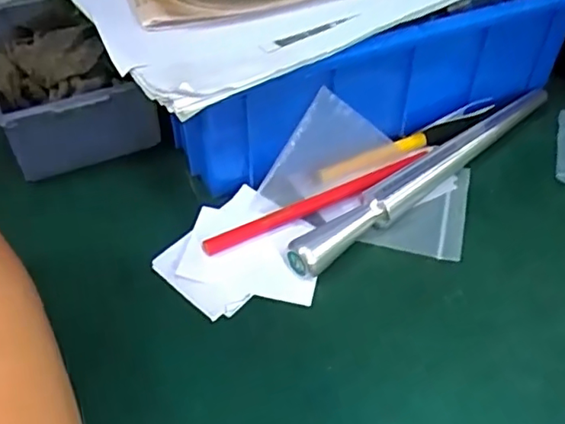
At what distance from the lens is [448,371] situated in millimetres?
281

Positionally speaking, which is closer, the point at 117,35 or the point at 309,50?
the point at 309,50

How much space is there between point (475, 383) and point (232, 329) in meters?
0.120

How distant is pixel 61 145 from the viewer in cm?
37.2

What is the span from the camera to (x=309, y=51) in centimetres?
31.5

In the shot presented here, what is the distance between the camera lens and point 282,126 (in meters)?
0.341

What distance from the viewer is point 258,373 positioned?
0.284m

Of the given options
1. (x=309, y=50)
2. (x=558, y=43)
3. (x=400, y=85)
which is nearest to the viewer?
(x=309, y=50)

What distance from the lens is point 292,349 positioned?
0.291 meters

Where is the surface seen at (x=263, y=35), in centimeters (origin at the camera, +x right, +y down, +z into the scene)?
(-1.0, -9.6, 32.4)

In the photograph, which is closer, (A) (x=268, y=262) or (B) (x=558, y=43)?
(A) (x=268, y=262)

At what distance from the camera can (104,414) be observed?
0.273m

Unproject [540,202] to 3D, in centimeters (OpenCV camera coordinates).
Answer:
(16.0, -0.6, 36.9)

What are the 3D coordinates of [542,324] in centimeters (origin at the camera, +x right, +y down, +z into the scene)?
(13.2, 5.7, 30.3)

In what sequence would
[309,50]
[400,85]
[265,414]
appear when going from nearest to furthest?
[265,414] → [309,50] → [400,85]

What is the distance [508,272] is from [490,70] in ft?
0.471

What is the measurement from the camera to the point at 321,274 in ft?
1.051

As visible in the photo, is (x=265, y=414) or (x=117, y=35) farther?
(x=117, y=35)

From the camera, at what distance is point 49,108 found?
34.4 cm

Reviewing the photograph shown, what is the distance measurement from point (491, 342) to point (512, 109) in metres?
0.181

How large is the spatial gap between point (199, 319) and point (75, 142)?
0.147 meters

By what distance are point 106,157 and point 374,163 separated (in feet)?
0.578

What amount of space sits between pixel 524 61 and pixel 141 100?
0.835 feet
